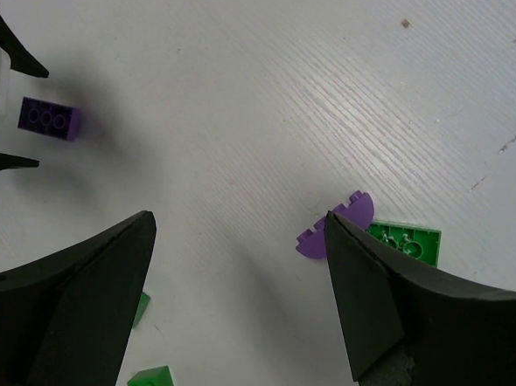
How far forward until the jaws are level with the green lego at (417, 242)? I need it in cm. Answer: 3.2
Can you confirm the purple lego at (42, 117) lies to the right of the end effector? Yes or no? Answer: no
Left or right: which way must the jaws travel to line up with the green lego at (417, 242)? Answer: right
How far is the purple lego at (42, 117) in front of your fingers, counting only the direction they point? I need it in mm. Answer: 168
